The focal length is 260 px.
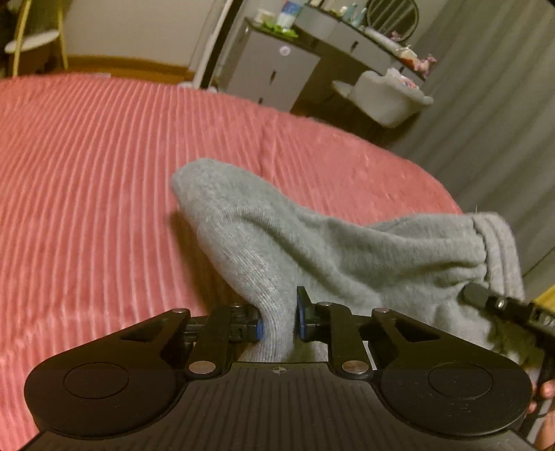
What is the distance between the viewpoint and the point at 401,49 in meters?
1.156

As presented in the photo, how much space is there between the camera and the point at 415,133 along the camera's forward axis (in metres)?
1.477

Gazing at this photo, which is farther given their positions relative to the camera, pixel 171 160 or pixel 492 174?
pixel 492 174

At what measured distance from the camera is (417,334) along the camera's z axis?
0.246 ft

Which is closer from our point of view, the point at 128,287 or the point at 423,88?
the point at 128,287

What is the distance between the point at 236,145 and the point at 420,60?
1.842 meters

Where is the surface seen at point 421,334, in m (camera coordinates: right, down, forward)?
(0.049, 0.036, 0.074)

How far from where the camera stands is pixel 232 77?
1.160 m

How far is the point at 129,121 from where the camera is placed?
11.53 inches

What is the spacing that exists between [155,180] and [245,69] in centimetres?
116.2

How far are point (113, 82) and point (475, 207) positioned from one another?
1561 mm

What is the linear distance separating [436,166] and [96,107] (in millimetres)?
1631

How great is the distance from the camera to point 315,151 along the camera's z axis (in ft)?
1.519

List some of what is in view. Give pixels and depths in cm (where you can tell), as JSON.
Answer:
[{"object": "grey pants", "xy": [340, 257]}, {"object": "red bed", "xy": [104, 167], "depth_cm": 23.6}]

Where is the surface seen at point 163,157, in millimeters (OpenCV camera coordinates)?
(-139, -87, 285)

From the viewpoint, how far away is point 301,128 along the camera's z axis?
1.623 feet

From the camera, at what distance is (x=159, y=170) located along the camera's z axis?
0.889 feet

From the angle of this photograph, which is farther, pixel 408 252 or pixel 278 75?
pixel 278 75
